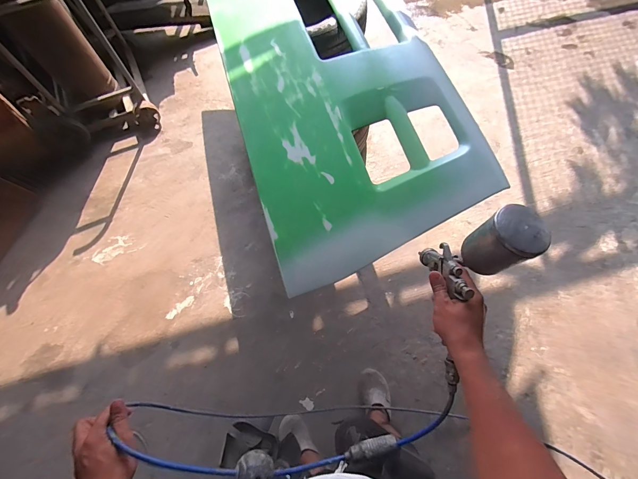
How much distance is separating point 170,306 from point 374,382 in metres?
0.943

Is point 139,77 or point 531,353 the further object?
point 139,77

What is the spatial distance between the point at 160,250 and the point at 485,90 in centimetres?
208.8

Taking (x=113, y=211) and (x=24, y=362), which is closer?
(x=24, y=362)

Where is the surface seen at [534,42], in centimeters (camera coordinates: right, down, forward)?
(144.0, -131.9, 210.2)

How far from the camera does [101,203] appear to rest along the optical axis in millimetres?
1627

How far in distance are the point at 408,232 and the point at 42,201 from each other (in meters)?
1.856

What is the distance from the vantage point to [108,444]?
44.0 cm

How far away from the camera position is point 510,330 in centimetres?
138.0

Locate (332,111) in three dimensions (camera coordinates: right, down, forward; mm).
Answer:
(38, -370, 909)

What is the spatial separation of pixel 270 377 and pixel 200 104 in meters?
1.683

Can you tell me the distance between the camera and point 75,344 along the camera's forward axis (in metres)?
1.320

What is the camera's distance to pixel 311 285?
79.8 cm

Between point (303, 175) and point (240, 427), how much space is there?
0.996 metres

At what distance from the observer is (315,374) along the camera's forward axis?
130.3 cm

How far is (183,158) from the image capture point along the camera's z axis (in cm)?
177.7

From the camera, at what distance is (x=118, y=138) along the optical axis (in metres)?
1.868

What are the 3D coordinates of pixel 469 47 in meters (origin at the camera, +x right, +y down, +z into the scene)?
(1.012, -1.286, 2.108)

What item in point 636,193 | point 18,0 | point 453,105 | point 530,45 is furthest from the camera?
point 530,45

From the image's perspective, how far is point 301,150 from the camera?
883 mm

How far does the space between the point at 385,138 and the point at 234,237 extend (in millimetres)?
1023

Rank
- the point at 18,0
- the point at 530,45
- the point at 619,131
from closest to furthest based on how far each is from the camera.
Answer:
the point at 18,0, the point at 619,131, the point at 530,45

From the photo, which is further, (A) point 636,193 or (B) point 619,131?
(B) point 619,131
